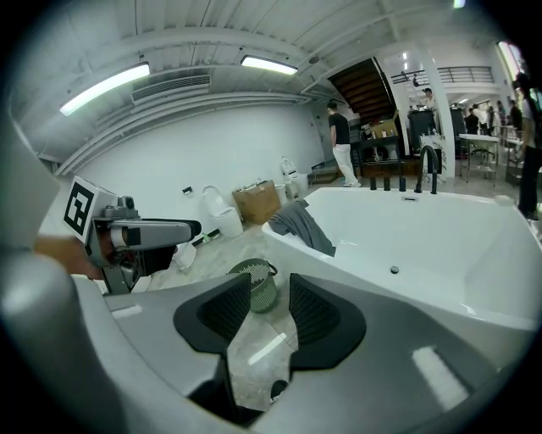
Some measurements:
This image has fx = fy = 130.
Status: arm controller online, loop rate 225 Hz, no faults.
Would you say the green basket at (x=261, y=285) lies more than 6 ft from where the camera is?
no
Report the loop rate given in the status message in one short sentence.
The loop rate is 225 Hz.
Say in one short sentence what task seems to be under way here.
A robot seems to be handling laundry by a bathtub, perhaps moving a grey cloth into a basket.
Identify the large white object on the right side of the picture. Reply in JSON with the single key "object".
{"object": "bathtub"}
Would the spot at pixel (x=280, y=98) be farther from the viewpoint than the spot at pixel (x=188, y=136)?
yes
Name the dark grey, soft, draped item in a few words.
A grey cloth or towel
